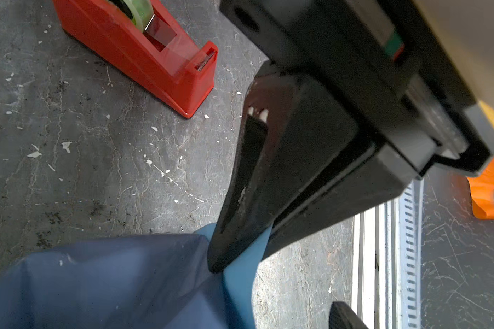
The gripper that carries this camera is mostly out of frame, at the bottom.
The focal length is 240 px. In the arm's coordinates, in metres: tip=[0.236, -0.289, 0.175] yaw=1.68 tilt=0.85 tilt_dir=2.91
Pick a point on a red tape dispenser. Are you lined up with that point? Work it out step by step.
Red tape dispenser: pixel (117, 18)
Where the gripper would land if lowered straight down: (199, 290)
Gap right in the picture: about -0.097 m
Gap up in the picture: about 0.215 m
Picture right, in the arm's axes = (cos(yaw), sin(yaw)) = (cos(1.68), sin(1.68)) = (-0.109, 0.994)
Picture up, in the arm's axes = (-sin(yaw), cos(yaw)) = (-0.994, -0.109)
Move = gap right * picture right + gap up * picture up = -0.097 * (-0.109, 0.994) + 0.215 * (-0.994, -0.109) = (-0.203, -0.120) m
New position = tip + move = (0.236, -0.289) + (-0.203, -0.120) = (0.033, -0.409) m
Distance to move = sqrt((-0.203)^2 + (-0.120)^2) = 0.236 m
Lined up (within 0.02 m)? 0.236 >= 0.02, so no
